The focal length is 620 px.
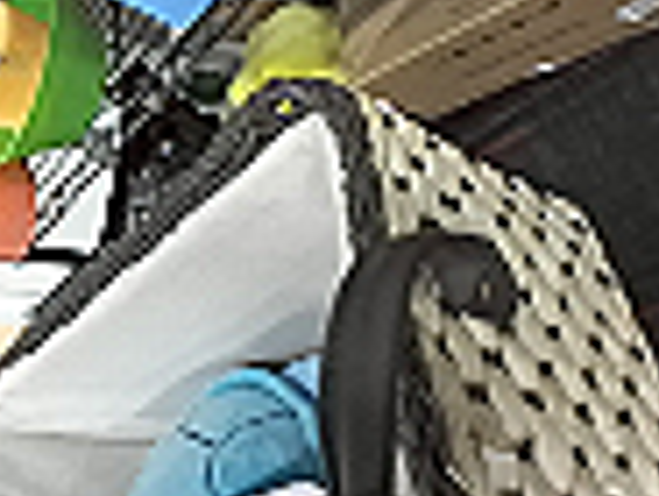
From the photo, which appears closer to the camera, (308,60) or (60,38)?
(60,38)

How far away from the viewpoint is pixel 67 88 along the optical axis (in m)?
0.56

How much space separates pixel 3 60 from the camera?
1.699ft

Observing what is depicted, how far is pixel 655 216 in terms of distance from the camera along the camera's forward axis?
80.8 cm

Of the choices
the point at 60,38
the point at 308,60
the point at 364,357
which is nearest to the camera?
the point at 364,357

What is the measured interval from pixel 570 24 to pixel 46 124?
0.51 metres

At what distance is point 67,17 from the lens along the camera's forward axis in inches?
21.77

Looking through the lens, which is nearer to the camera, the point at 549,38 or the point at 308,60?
the point at 549,38

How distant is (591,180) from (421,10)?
0.36 metres

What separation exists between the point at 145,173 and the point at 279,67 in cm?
24.2

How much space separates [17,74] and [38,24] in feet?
0.17

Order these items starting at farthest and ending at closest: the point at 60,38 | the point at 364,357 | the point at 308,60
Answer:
1. the point at 308,60
2. the point at 60,38
3. the point at 364,357

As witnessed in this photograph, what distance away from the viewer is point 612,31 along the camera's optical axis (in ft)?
2.09

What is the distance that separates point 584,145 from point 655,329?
0.832 feet

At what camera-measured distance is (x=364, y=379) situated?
0.14m

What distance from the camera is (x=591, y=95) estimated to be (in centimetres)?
88.1

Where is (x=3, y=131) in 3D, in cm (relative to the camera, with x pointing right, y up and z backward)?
(-36.9, 13.3, -65.5)

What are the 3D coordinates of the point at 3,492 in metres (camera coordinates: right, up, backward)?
(-0.216, -0.163, -0.388)

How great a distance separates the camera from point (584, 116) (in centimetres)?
88.3

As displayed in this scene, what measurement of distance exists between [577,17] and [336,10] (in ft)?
1.08

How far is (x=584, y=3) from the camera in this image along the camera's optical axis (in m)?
0.59

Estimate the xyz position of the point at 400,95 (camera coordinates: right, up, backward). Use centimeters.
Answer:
(7.9, 17.5, -72.3)

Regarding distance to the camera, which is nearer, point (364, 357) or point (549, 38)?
point (364, 357)
